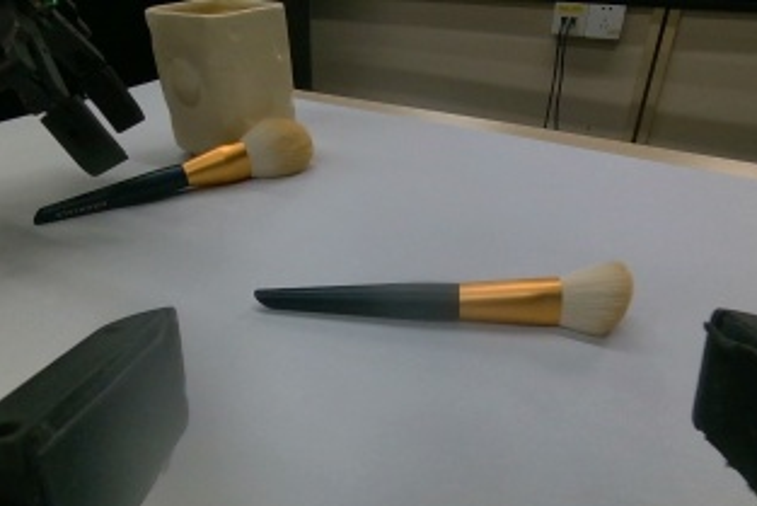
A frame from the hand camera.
**Do you know how wide the gold ferrule at (521, 301) is?**
About 1.9 centimeters

**Report the longest visible dimension of the gold ferrule at (521, 301).**
About 4.5 centimeters

**What's the range from the camera to the cup at (223, 59)?**
About 36.2 centimeters

**depth of the copper ferrule at (216, 168)**
About 37.2 centimeters

